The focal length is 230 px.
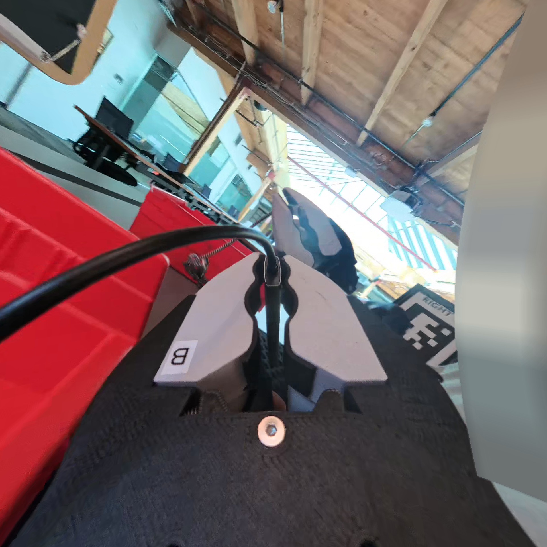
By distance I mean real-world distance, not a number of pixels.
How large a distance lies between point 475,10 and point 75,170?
3.247 m

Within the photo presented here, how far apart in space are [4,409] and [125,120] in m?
3.551

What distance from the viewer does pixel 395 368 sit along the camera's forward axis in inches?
2.69

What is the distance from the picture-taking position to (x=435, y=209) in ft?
13.181

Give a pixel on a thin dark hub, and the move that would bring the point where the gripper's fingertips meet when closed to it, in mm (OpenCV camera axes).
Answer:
(272, 310), offset (1, 25, -28)

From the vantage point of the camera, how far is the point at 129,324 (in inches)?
5.28

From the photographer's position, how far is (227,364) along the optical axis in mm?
71

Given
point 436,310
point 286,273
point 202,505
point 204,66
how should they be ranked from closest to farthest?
point 202,505 < point 286,273 < point 436,310 < point 204,66

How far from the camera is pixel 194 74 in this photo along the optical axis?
481.2cm

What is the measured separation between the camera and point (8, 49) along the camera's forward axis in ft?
10.026

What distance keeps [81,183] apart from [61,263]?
1.743 feet

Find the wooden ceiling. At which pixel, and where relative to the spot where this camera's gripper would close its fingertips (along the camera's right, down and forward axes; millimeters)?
[370,59], offset (1222, -2697, 2740)

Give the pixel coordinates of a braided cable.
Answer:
[213,252]

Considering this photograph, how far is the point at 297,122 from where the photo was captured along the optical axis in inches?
168.25

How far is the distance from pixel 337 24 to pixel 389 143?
6.039 ft

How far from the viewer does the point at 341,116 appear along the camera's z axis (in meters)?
4.116

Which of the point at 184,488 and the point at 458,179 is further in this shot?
the point at 458,179

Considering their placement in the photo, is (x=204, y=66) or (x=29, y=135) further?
(x=204, y=66)

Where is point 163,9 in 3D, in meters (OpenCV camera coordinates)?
(-1.899, -4.552, 3.958)

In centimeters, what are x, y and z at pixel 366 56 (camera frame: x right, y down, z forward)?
(117.4, -274.3, 289.7)
